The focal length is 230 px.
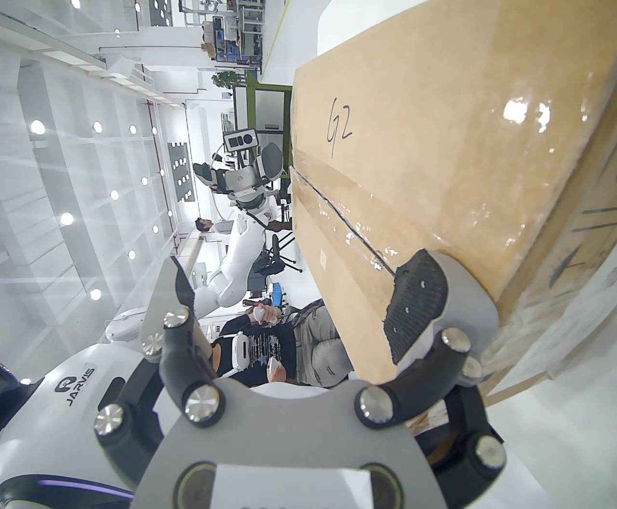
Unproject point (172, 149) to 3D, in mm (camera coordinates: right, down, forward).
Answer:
(-3595, -2729, 6450)

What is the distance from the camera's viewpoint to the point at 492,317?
0.212 ft

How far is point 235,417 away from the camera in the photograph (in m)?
0.055

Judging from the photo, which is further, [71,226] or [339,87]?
[71,226]

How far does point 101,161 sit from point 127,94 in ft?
7.308

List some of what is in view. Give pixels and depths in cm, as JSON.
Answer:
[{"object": "box", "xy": [434, 144], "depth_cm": 8.1}]

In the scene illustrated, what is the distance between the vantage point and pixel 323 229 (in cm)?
22.8

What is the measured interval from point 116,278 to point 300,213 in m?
6.057

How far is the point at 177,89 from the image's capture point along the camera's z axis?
6045 millimetres

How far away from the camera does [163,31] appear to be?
454.7 cm

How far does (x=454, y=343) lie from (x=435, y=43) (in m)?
0.099

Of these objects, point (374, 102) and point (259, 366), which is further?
point (259, 366)

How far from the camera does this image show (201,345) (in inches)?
3.10

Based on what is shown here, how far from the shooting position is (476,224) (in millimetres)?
69

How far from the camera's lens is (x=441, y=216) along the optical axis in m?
0.082

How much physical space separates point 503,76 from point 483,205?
3.4 centimetres

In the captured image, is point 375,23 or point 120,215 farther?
point 120,215

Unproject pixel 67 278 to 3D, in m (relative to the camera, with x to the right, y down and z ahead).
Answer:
(-4.218, 0.611, 4.000)
